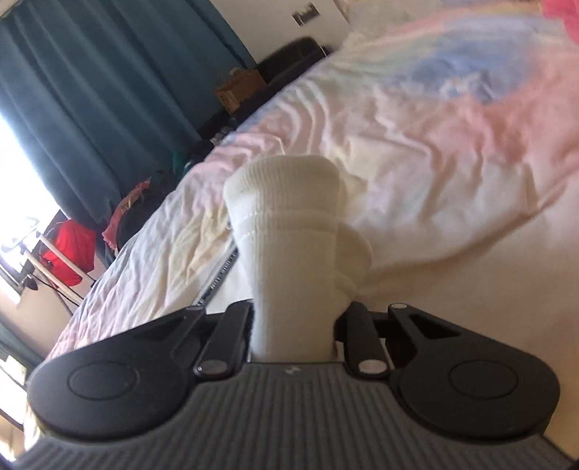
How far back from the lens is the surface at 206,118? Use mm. 1607 mm
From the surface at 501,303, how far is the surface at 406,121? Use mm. 264 mm
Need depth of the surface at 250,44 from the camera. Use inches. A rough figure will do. 62 in
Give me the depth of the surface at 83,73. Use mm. 1069 mm
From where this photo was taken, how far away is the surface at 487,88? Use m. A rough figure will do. 0.24 m
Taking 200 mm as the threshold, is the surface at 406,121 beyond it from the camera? yes
